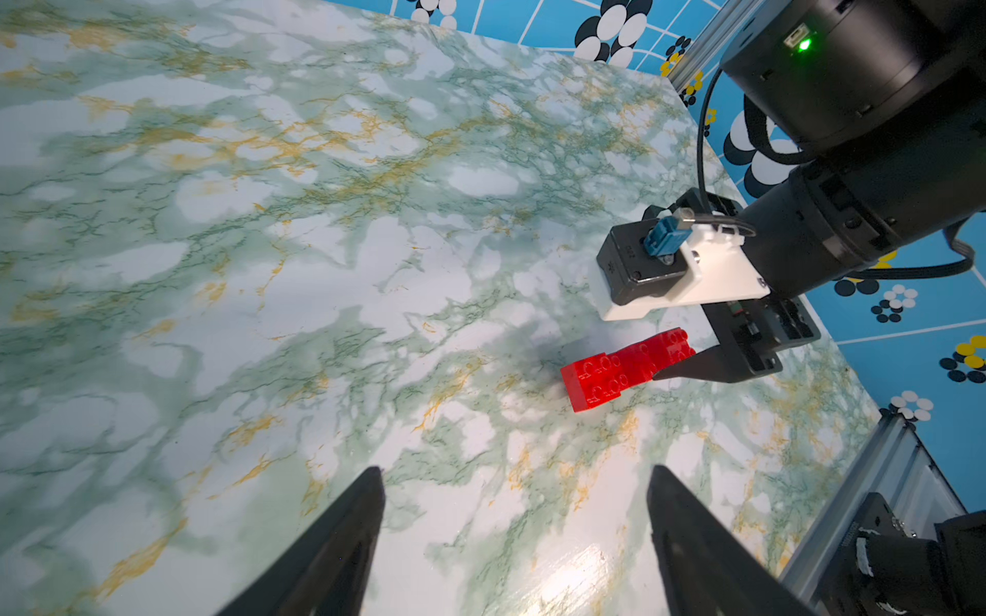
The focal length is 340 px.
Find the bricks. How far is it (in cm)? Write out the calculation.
Pixel: (624, 367)
Edges: (567, 391), (692, 348)
Size in the image = √((692 − 567)² + (391 − 348)²) = 132 px
Real size ≈ 11.2 cm
Depth = focal length × real size / size in the image = 340 × 11.2 / 132 = 28.8 cm
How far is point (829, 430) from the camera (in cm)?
47.5
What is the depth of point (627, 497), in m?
0.305
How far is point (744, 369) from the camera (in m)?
0.196
